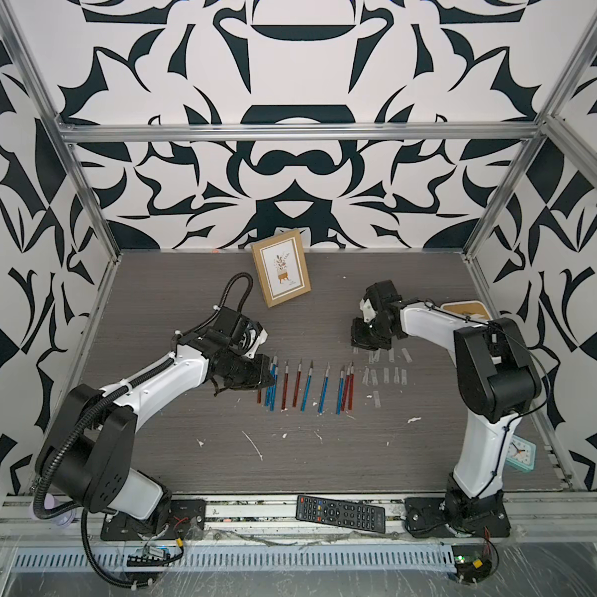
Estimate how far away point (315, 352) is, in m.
0.999
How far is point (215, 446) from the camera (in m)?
0.850
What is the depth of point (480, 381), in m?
0.530
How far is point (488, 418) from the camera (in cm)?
55.1
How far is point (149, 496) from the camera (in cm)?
62.2
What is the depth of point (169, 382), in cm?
54.3
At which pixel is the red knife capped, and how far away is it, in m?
(295, 396), 0.922 m
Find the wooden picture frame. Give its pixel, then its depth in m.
(280, 262), 1.062 m
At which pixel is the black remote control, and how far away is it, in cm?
(313, 508), 76.1 cm
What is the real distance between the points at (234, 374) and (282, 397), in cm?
22.9
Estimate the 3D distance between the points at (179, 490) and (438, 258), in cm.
100.3
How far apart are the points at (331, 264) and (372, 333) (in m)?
0.411
